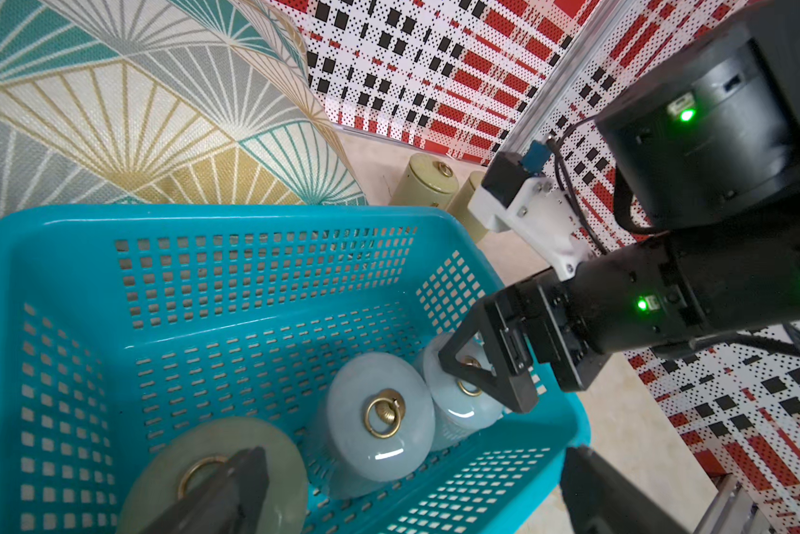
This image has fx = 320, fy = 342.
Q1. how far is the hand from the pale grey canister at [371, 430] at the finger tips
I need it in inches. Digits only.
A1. 4.5

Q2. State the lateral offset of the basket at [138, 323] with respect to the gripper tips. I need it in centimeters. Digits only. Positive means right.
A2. -20.6

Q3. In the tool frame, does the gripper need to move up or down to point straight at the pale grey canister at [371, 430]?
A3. down

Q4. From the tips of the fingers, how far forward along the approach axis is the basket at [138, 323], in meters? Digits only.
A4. 0.141

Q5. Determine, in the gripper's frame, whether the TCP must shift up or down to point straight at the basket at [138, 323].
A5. down

